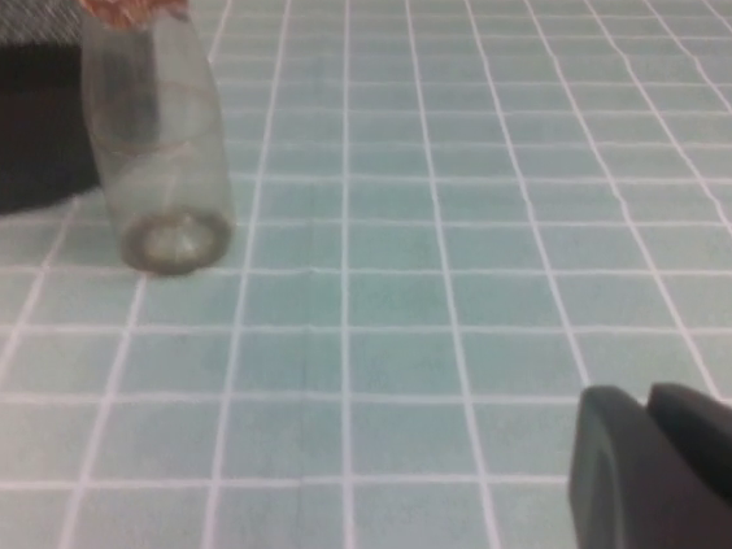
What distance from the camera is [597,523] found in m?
0.107

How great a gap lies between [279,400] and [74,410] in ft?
0.273

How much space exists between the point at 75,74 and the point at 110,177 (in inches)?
7.63

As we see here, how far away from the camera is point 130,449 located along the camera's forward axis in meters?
0.302

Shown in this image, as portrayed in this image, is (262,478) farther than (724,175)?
No

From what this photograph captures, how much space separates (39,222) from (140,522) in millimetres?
202

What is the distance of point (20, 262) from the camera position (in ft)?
1.277

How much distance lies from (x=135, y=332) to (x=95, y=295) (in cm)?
3.5

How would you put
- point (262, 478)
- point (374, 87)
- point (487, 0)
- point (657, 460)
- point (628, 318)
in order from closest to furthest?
point (657, 460)
point (262, 478)
point (628, 318)
point (374, 87)
point (487, 0)

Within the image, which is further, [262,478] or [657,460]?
[262,478]

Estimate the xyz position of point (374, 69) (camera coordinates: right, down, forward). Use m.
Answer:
(0.006, -0.143, 0.558)

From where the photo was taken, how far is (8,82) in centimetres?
50.3

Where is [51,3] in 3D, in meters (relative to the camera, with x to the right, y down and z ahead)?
(-0.208, -0.179, 0.525)

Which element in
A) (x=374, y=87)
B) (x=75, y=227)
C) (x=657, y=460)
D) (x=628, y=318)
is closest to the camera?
(x=657, y=460)

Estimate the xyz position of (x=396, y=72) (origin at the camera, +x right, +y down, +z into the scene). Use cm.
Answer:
(2.1, -14.1, 55.5)

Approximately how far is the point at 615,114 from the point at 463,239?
17.0cm

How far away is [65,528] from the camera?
0.275m

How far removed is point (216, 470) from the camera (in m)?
0.294

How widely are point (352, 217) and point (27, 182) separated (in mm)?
178

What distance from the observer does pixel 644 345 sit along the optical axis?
0.345 m

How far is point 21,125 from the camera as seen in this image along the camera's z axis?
1.512 feet

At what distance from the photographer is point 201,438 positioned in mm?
305

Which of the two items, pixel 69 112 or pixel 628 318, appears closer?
pixel 628 318
